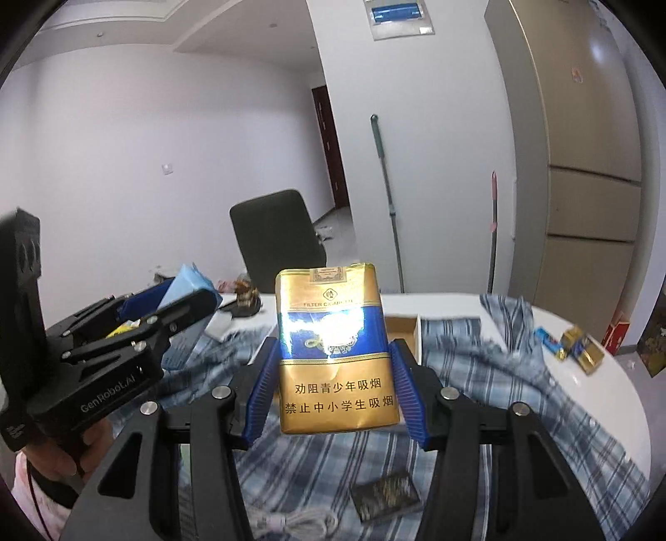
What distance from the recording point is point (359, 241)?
154.1cm

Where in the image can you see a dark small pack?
[385, 495]

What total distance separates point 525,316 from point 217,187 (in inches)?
91.41

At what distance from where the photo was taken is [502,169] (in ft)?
3.29

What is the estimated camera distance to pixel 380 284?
163.6 centimetres

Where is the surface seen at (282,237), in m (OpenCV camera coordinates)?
(-0.234, -0.189, 1.177)

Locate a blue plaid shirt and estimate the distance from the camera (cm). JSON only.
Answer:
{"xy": [479, 375], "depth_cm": 27.9}

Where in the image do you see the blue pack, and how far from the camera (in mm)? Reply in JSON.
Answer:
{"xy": [190, 283], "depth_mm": 156}

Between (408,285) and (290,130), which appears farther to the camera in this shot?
(290,130)

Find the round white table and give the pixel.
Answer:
(604, 375)

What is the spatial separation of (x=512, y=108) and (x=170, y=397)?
1.55 m

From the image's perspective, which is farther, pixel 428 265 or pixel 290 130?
pixel 290 130

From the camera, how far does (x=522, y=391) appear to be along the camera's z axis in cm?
21.7

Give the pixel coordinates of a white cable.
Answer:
(300,522)

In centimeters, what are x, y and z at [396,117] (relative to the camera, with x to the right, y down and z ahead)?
(32.9, -82.0, 109.7)

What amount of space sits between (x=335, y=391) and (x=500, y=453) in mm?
73

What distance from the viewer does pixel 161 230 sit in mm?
1545

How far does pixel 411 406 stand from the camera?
0.08 meters

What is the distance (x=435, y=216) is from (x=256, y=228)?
0.93 metres

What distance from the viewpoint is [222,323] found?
515mm

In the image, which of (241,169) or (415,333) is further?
(241,169)

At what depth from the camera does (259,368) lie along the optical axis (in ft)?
0.30

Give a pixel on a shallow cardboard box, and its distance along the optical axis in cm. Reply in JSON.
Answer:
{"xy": [406, 329], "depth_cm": 40.0}
